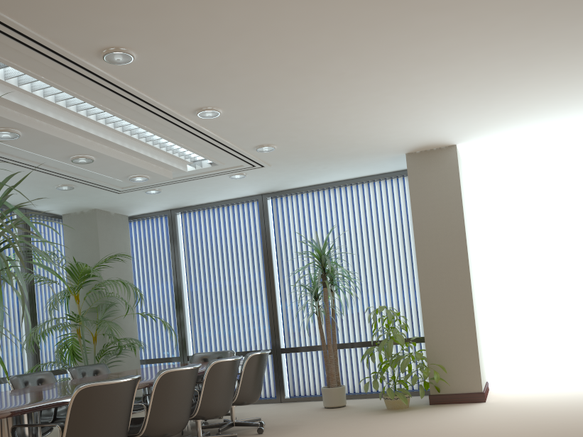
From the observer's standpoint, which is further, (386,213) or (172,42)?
(386,213)

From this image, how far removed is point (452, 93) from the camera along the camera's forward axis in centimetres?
582

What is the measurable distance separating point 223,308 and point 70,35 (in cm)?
585

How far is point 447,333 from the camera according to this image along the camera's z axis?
728 cm

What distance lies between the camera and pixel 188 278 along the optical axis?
9585 millimetres

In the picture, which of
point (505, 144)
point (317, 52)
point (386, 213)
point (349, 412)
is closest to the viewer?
point (317, 52)

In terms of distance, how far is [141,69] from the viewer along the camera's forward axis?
4.70 meters

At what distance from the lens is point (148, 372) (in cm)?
645

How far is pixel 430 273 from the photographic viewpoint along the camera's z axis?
24.4 feet

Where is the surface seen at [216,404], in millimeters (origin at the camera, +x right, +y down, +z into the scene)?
(-683, 1682, 5518)

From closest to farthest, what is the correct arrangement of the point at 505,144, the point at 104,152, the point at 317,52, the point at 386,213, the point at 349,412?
the point at 317,52
the point at 104,152
the point at 349,412
the point at 505,144
the point at 386,213

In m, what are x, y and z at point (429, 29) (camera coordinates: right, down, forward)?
(0.95, -1.29, 4.50)

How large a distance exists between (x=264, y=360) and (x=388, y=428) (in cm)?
147

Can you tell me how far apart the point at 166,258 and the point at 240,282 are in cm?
131

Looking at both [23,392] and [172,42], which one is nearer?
[172,42]

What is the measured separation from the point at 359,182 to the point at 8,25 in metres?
5.61

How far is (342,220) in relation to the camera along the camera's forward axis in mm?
8939

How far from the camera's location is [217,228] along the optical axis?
9.54m

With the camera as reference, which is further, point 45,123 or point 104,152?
point 104,152

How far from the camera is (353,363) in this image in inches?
338

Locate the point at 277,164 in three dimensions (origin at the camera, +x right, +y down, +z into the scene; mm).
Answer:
(-170, -636, 7695)

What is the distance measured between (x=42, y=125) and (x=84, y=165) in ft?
3.56

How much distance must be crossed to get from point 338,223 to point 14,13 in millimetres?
5768
